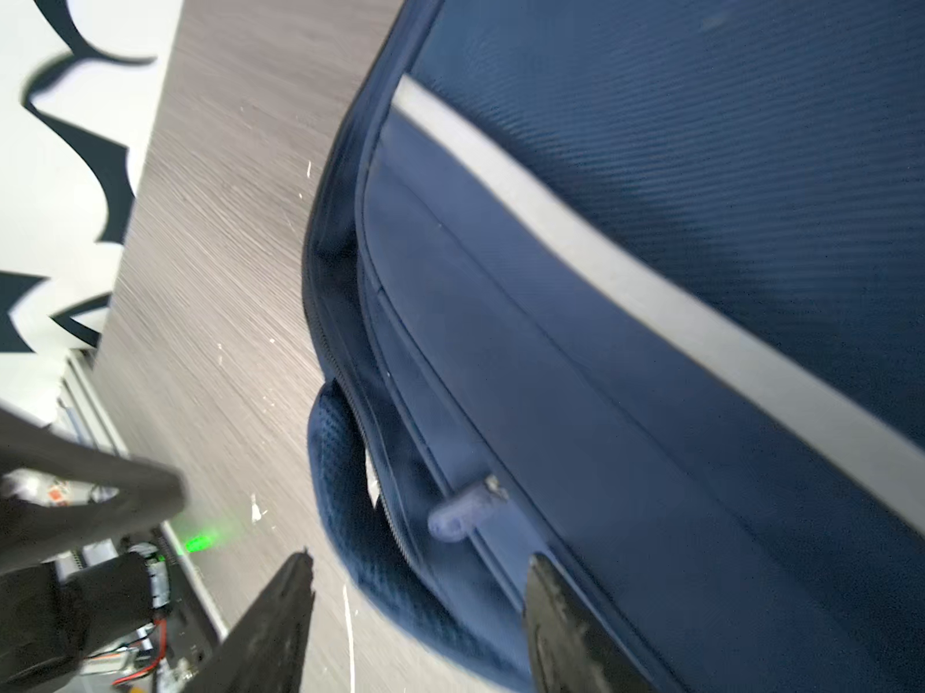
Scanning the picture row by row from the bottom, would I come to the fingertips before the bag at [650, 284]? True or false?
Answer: true
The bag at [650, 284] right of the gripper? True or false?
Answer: true
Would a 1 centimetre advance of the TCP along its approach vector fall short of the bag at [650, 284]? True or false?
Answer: true
